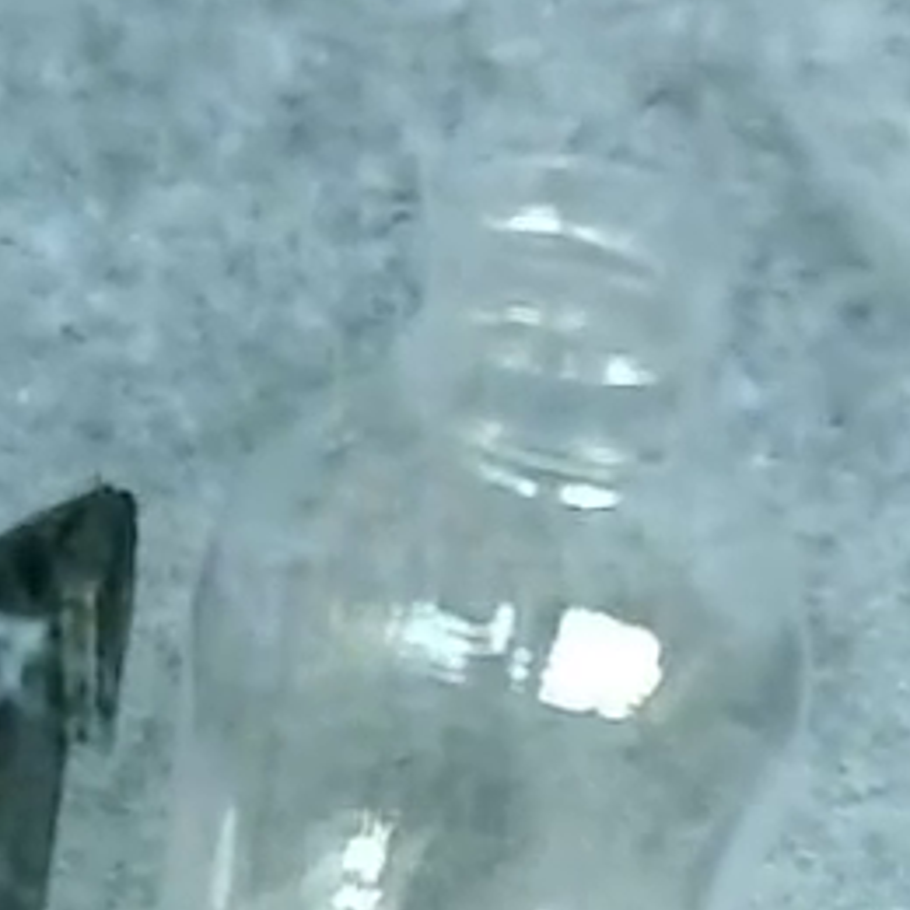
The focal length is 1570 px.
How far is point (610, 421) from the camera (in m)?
0.120
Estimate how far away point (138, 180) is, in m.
0.116
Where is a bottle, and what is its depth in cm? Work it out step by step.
Location: (498, 691)
Edges: (192, 600), (804, 670)
Apparent span = sqrt((804 - 192)^2 + (670 - 600)^2) = 616 px
Actual span ≈ 5.1 cm
Distance = focal length * actual span / apparent span = 1570 * 5.1 / 616 = 13.0 cm
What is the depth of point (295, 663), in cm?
12.4
